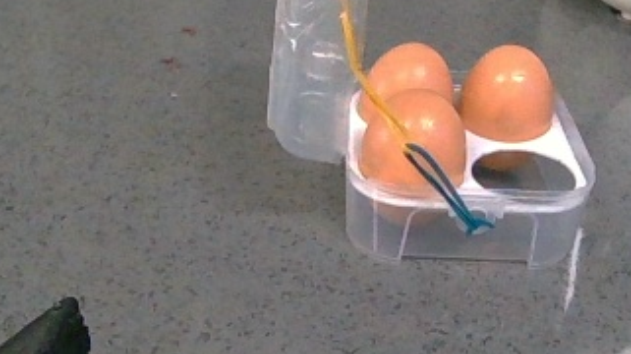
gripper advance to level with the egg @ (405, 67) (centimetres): 23.8
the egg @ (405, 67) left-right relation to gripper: right
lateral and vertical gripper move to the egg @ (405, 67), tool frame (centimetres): right: 2.1 and down: 6.5
